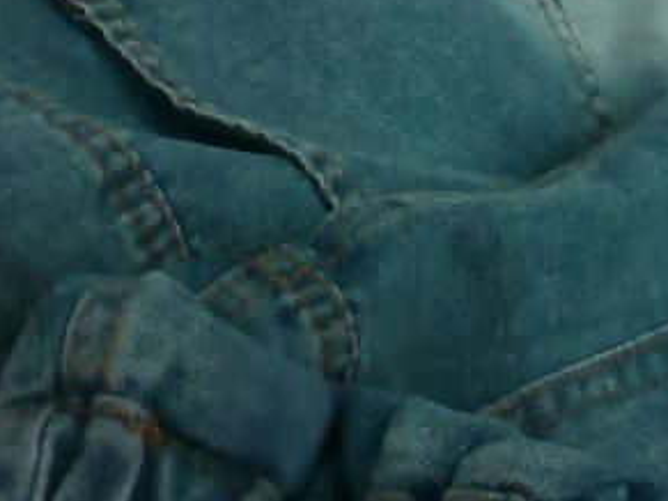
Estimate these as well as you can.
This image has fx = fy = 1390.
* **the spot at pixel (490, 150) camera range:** 0.338 m
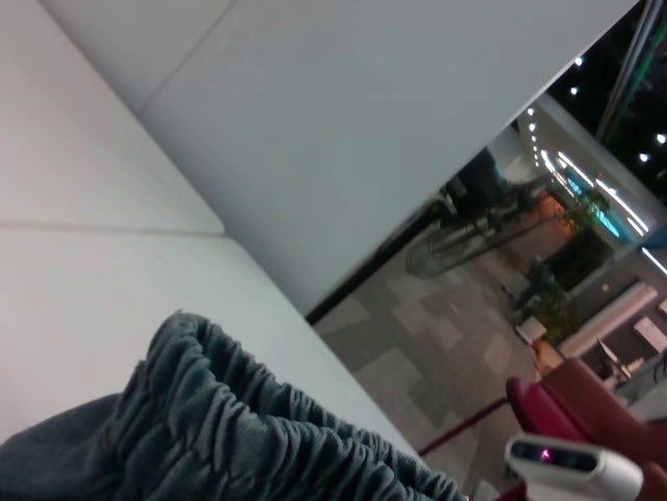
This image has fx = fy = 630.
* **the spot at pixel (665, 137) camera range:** 5.188 m
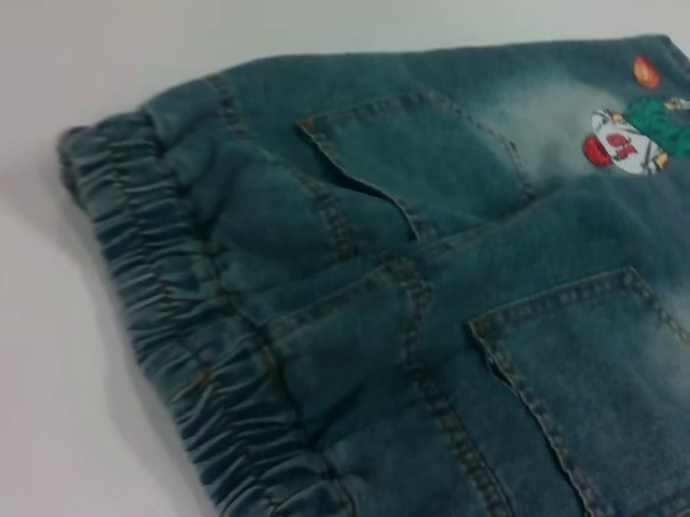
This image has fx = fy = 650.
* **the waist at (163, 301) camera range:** 0.263 m
